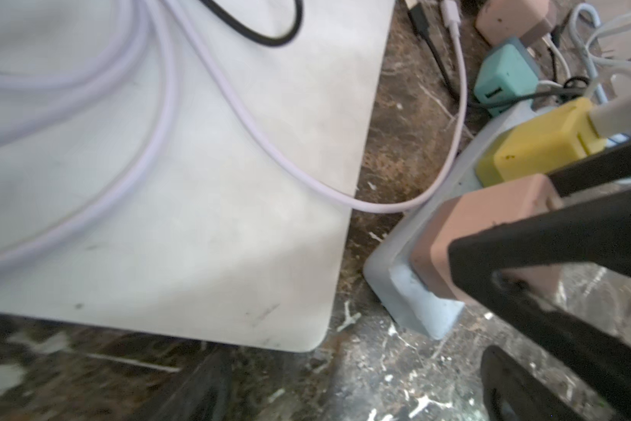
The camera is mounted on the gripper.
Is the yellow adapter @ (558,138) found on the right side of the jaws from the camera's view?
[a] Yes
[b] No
a
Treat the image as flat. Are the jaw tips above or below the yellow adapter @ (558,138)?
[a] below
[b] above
a
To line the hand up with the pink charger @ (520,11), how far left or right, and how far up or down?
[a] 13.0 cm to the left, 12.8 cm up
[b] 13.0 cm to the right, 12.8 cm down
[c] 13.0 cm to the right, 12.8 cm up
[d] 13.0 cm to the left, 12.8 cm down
c
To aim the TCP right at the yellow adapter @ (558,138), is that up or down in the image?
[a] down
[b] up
b
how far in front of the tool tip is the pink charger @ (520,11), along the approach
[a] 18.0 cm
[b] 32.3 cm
a
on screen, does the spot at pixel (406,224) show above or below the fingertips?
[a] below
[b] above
b
